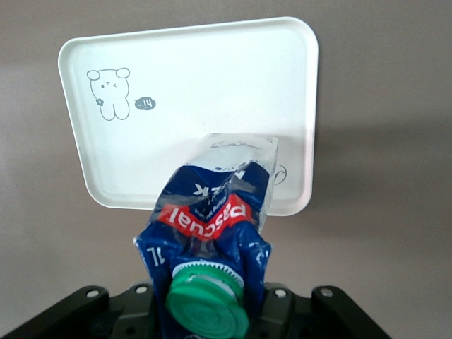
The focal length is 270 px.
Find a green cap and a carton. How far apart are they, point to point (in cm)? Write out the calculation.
Green cap: pixel (207, 304), depth ≈ 10.6 cm
Carton: pixel (215, 212), depth ≈ 13.7 cm
Offset in the image plane ≈ 3.2 cm
Depth offset = 13.7 - 10.6 = 3.1 cm
Total distance = √(offset in the image plane² + depth offset²) = √(3.2² + 3.1²) = 4.5 cm
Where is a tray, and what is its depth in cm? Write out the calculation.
Pixel: (191, 92)
Edge pixels: (69, 116), (315, 116)
Span in the image = 315 - 69 = 246 px
Physical span ≈ 31.2 cm
Distance from the camera = focal length × physical span / span in the image = 270 × 31.2 / 246 = 34.2 cm
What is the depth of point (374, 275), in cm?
35.5
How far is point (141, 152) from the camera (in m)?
0.365
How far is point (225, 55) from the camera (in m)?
0.303
